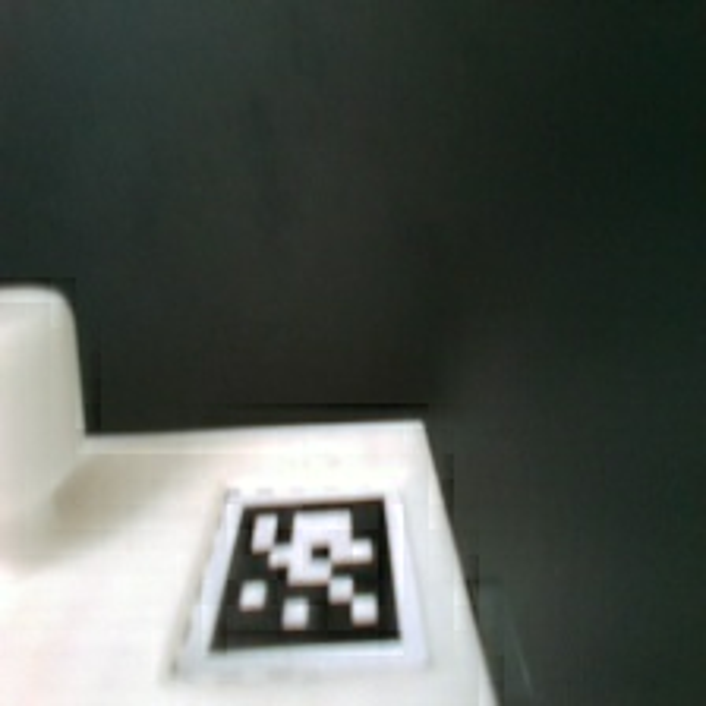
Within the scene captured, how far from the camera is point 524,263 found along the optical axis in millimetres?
101

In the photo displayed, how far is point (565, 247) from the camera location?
0.101m

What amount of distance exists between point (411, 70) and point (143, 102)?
0.166ft

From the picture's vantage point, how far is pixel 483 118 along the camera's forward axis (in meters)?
0.097

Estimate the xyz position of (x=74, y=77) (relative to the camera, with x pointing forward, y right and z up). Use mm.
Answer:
(92, -53, 28)

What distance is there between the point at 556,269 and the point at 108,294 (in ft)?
0.294

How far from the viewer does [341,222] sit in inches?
3.88

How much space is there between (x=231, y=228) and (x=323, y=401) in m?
0.027

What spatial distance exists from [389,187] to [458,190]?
0.014m

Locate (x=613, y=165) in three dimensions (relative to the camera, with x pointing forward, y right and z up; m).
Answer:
(0.099, 0.051, 0.020)

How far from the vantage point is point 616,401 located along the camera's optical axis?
10.6 cm

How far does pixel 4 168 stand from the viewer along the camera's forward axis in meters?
0.094

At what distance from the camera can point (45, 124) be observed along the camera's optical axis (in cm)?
9.3

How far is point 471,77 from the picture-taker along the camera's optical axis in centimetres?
9.6

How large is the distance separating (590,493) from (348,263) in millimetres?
60

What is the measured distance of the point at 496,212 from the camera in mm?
100

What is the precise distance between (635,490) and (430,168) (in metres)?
0.061

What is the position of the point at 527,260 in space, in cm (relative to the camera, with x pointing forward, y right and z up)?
(10.1, 3.4, 1.0)
